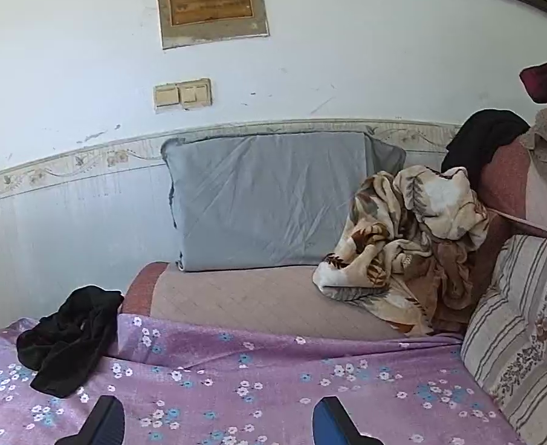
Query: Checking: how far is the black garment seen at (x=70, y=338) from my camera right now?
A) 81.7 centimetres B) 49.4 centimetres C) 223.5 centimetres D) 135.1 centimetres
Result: A
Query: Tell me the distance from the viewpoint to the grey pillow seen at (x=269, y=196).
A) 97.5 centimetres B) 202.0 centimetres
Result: A
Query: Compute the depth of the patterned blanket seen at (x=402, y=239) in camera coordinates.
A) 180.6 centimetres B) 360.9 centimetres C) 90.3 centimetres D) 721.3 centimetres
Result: C
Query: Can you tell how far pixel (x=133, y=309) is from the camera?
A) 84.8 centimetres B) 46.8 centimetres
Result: A
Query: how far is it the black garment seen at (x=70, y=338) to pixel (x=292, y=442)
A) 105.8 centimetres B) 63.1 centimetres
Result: B
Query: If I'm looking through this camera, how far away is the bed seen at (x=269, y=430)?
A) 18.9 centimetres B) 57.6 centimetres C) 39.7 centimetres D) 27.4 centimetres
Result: B
